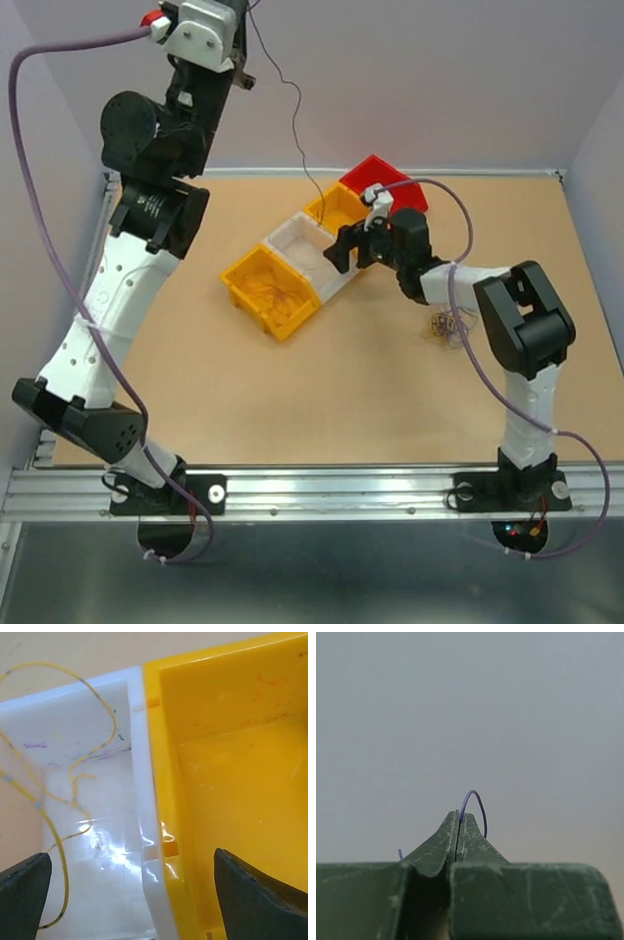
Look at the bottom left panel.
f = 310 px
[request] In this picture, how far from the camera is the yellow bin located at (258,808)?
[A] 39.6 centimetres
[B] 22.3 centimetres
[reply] B
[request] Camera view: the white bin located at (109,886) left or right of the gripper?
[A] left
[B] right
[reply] A
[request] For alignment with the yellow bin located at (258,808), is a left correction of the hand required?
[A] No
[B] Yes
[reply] A
